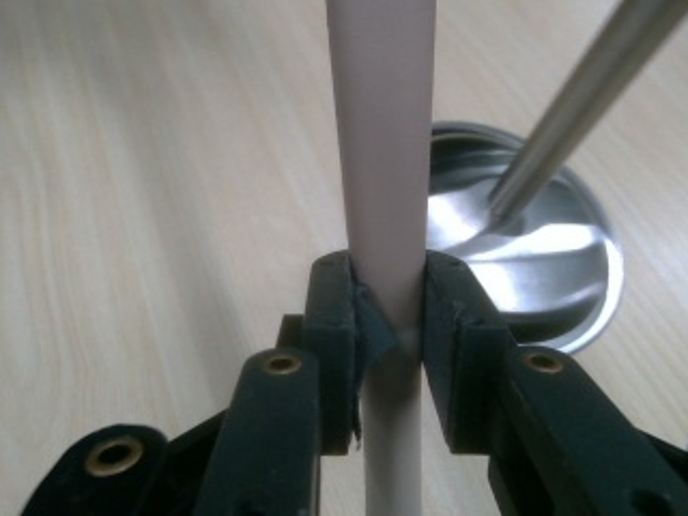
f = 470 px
The distance from the camera to the handle @ [383, 138] is 7.6 centimetres.
From the viewpoint of this photo, the point at [278, 183] is 24.4 centimetres away.
When the point at [631, 495] and the point at [95, 164] are compared by camera distance, the farther is the point at [95, 164].
Of the point at [1, 295] and the point at [299, 127], the shallower in depth is the point at [1, 295].
